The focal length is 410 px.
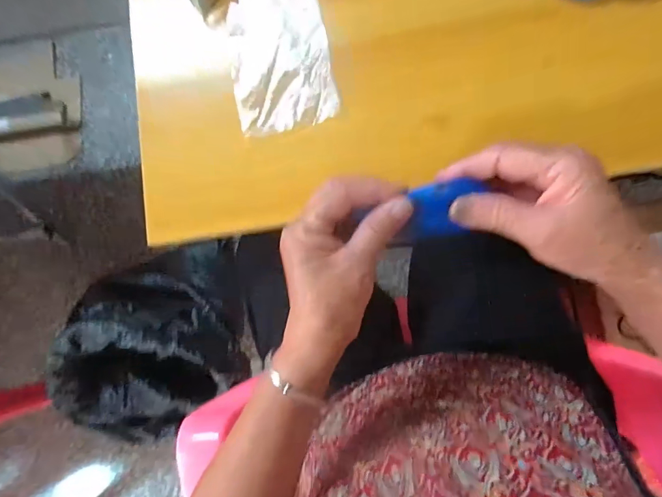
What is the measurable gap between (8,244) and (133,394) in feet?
2.10

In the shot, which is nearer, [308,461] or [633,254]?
[633,254]

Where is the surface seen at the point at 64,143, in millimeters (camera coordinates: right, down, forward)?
(-669, -262, 1076)

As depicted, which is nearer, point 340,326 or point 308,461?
point 340,326

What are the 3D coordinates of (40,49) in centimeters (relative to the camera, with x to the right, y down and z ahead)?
(-85.6, -58.9, 128.0)

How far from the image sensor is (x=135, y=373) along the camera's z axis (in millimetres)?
732

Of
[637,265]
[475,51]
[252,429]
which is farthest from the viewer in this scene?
[475,51]

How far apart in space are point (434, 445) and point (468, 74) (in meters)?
0.32

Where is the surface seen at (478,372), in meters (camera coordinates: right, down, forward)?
(0.141, 0.118, 0.374)

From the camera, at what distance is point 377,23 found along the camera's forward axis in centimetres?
39.1

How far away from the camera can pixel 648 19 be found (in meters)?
0.35

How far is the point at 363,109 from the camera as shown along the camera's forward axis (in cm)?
39.9

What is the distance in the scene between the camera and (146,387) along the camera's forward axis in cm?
73.9

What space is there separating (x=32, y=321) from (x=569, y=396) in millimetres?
1281

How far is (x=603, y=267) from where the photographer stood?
9.15 inches

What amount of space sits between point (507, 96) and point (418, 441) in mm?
307

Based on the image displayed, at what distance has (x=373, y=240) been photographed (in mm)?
258

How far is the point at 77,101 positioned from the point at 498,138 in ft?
3.66

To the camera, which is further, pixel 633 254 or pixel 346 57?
pixel 346 57

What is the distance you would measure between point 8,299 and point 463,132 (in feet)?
4.04

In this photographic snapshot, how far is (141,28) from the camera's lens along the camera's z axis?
1.483 ft

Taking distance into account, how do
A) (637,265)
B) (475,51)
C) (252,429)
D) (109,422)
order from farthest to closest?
(109,422)
(475,51)
(252,429)
(637,265)

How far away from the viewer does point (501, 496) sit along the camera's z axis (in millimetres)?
242
